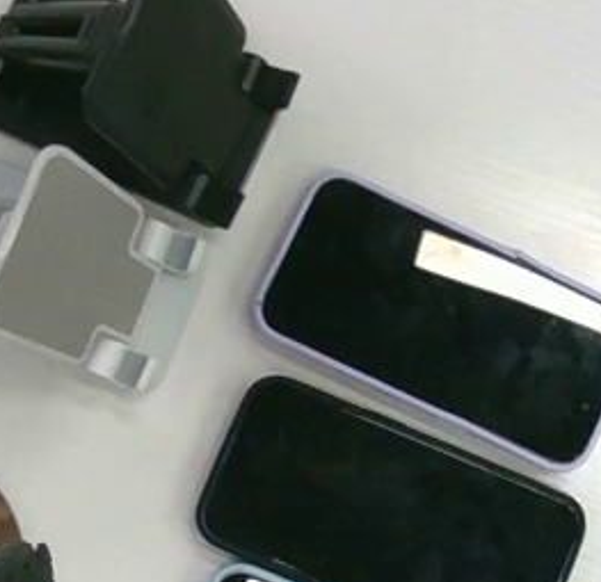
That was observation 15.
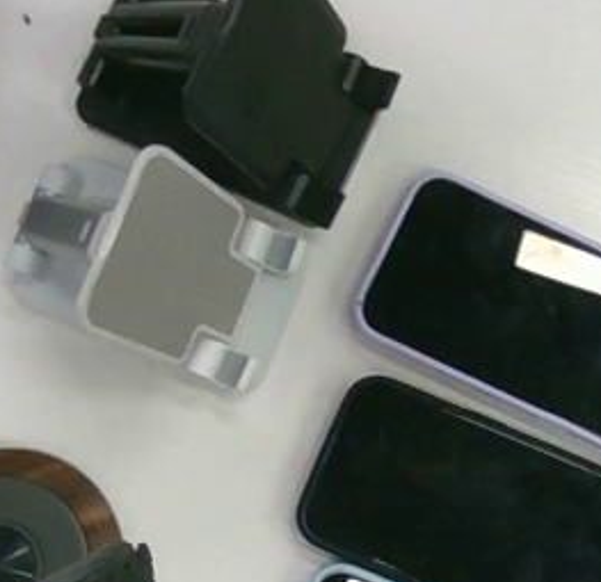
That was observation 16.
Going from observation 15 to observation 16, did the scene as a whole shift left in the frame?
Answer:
no
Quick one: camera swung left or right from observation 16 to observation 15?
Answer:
right
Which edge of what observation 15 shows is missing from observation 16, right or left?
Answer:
right
